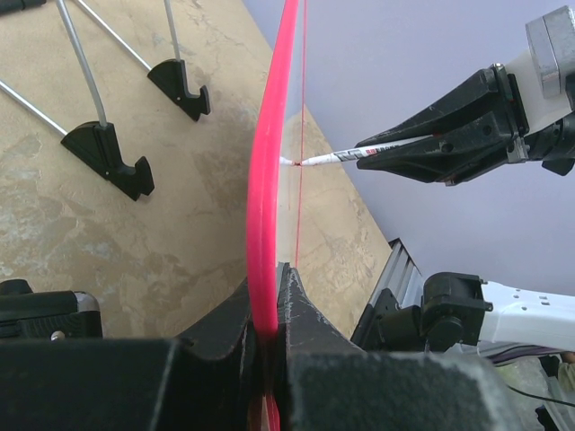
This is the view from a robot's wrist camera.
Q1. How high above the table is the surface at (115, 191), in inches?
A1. 0.0

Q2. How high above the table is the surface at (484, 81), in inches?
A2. 10.5

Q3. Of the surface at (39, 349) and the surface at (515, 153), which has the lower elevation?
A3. surface at (39, 349)

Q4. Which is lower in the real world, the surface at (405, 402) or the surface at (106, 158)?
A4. surface at (106, 158)

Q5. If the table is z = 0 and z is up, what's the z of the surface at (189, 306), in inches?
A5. 0.0

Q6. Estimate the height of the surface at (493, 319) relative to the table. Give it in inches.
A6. 6.5

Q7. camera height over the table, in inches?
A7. 9.9

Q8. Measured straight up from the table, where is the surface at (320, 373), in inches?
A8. 8.9

